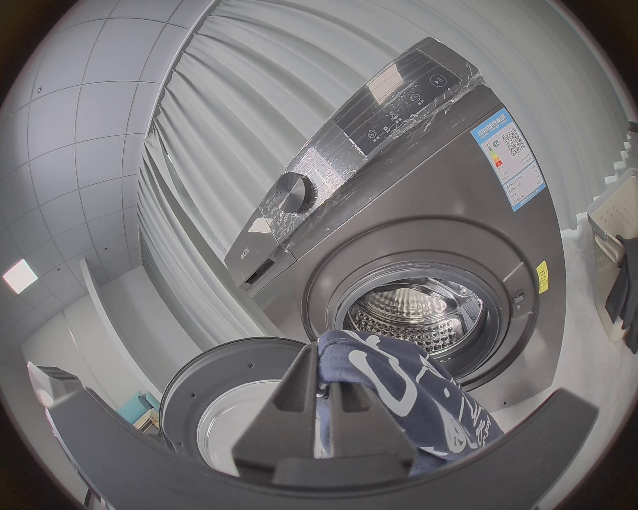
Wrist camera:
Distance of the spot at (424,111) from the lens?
~5 inches.
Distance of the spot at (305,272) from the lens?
~12 inches.
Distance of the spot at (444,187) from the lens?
~7 inches.
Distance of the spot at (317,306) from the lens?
~14 inches.
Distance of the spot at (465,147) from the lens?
~6 inches.
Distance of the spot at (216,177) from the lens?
~40 inches.
